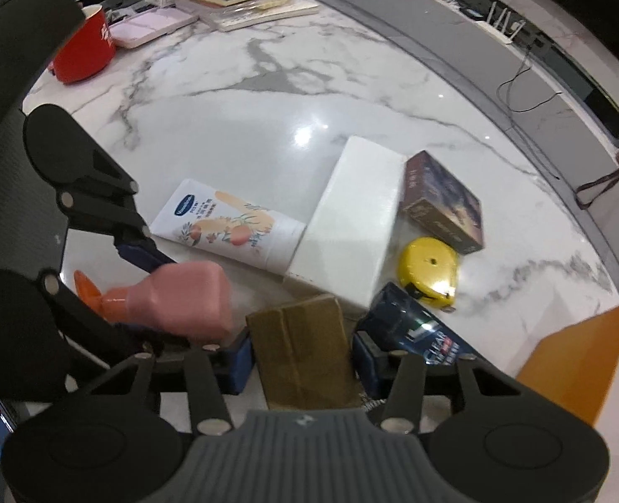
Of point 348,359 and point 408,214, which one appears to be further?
point 408,214

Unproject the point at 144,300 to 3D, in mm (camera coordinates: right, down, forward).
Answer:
(-93, 27, 158)

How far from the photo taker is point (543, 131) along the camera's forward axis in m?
1.127

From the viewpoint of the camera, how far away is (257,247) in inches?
8.16

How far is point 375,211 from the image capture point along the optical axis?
233 mm

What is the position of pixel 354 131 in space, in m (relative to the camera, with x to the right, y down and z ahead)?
(0.048, -0.128, 0.315)

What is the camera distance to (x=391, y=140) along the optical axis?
0.321m

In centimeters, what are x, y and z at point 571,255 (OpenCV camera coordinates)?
(35.5, 0.1, 31.4)

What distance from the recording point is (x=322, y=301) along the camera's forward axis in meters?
0.130

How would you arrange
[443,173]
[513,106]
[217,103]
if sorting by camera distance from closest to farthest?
[443,173] < [217,103] < [513,106]

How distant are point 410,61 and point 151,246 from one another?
0.488 metres

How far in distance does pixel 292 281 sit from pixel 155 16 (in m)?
0.520

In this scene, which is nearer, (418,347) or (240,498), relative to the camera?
(240,498)

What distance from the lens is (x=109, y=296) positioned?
0.163 meters

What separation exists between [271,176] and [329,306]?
16.9 centimetres

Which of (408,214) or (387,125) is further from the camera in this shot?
(387,125)

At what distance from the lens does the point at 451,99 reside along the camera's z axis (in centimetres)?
40.2

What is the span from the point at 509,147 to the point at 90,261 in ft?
1.738

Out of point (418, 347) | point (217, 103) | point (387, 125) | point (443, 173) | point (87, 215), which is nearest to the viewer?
point (87, 215)

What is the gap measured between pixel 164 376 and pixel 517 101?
1705 mm

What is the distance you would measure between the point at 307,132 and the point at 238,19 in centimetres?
28.8

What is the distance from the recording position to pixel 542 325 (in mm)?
255

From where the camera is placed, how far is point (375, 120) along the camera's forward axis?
0.333m
